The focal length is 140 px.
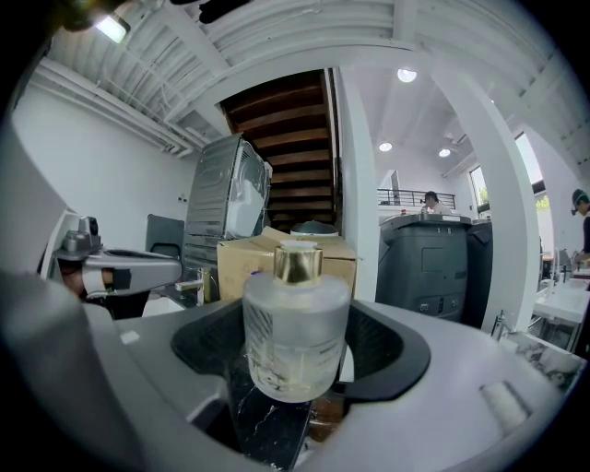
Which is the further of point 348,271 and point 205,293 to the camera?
point 205,293

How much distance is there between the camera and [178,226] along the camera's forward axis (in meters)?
1.93

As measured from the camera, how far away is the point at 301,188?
2.13 meters

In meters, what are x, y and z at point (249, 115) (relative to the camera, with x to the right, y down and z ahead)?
(-0.592, -1.452, 1.374)

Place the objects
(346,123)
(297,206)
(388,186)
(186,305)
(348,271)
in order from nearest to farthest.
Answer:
1. (348,271)
2. (186,305)
3. (346,123)
4. (297,206)
5. (388,186)

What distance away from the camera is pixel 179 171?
1.96 meters

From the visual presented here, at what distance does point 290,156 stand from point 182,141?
5.702ft

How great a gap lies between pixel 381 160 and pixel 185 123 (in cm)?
598.4

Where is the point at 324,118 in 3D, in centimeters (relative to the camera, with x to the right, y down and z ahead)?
(29.5, -127.0, 127.6)

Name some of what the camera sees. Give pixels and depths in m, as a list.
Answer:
- gold cap [297,265]: 0.069 m

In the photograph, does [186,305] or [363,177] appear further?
[363,177]

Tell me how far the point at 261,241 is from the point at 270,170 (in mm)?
888

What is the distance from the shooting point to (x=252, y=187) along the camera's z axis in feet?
3.53

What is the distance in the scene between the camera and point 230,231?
2.924 feet

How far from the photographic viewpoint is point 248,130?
4.807 ft

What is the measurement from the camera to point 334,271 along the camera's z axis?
378 millimetres

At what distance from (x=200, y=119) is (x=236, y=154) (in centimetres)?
149.3

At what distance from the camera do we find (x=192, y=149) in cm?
174.5
